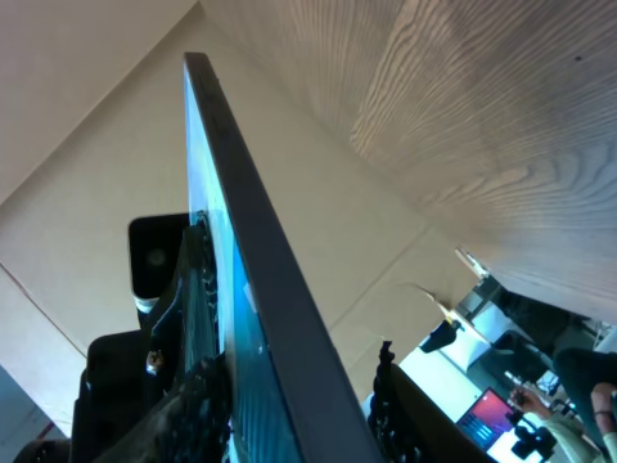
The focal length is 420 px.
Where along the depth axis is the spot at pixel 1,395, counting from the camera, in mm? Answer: ~2449 millimeters.
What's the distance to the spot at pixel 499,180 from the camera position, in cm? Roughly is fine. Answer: ~43 centimeters.
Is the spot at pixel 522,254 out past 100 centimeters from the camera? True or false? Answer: False.
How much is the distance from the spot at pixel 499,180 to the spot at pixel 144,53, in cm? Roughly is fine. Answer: ~66 centimeters.
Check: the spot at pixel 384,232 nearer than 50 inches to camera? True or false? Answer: True.
